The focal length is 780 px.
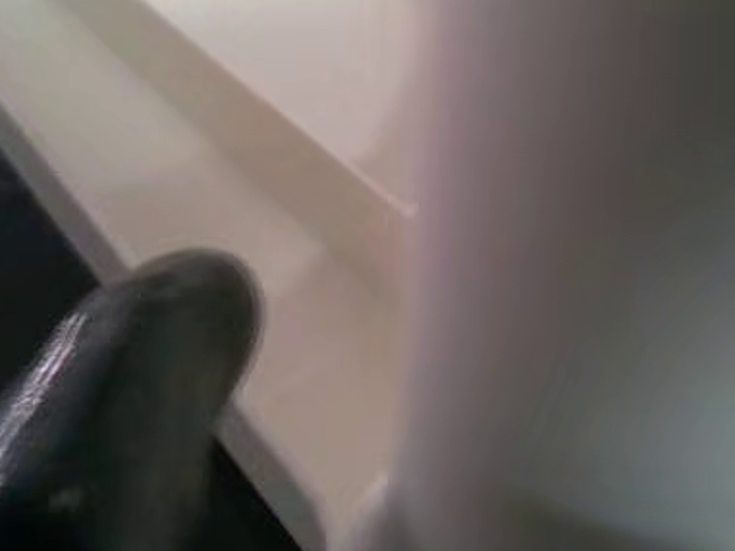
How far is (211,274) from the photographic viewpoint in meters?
0.098

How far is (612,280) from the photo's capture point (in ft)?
0.297

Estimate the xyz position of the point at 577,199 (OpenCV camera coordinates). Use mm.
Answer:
(25, -9, 92)

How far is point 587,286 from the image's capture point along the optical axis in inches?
3.63

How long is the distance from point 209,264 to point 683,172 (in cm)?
5.9

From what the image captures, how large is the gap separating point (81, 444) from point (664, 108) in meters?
0.067

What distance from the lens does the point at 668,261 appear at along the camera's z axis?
87mm

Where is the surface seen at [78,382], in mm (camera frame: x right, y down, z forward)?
(-25, 9, 69)

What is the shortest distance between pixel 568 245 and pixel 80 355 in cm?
5.5

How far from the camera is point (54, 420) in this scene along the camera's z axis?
2.56 inches

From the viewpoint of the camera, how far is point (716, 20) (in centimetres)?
8.1

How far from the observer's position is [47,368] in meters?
0.077

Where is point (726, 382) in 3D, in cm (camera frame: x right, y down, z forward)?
(4.0, 1.2, 8.8)

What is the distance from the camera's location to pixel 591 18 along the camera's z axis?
0.291ft

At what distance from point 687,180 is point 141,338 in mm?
60

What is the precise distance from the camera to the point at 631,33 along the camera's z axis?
86mm
